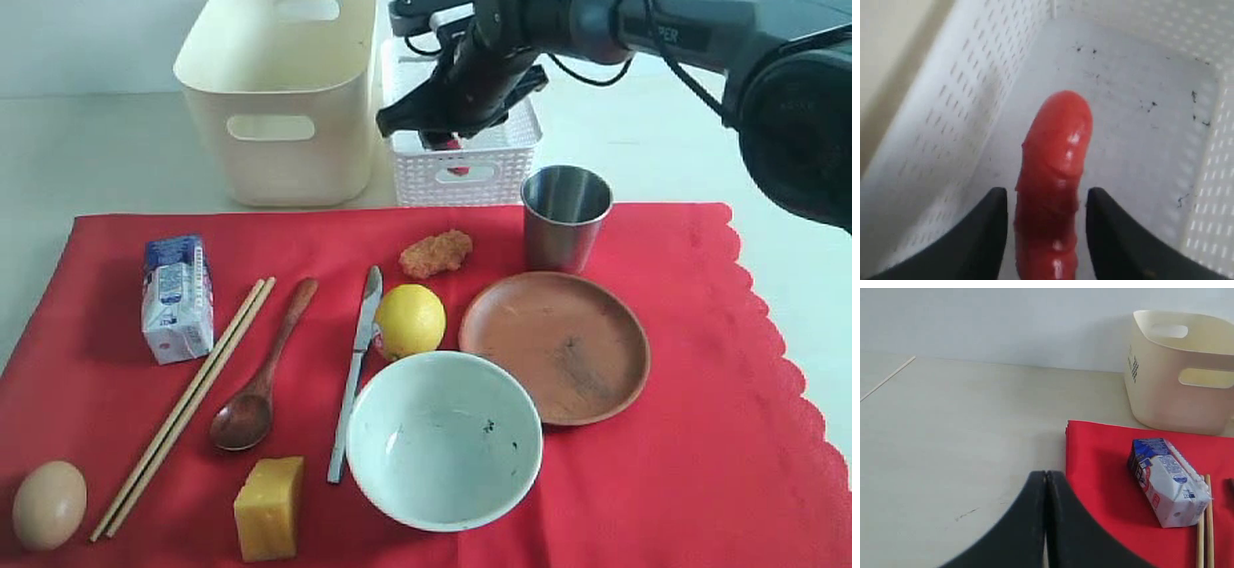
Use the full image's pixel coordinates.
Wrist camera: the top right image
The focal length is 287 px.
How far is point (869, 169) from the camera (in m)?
0.09
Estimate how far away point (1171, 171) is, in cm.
17.4
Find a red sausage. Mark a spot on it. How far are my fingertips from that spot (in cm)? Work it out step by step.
Where the fingertips would meet: pixel (1049, 209), depth ≈ 12.0 cm
Red sausage: pixel (1056, 151), depth ≈ 9.9 cm
Ahead = object depth − fingertip depth = 9.9 − 12.0 = -2.1 cm
Right of the fingertips ≈ 0.2 cm
Down from the fingertips ≈ -2.6 cm
Total distance = √(ahead² + right² + down²) = √((-2.1)² + 0.2² + (-2.6)²) = 3.3 cm
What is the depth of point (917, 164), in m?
0.11
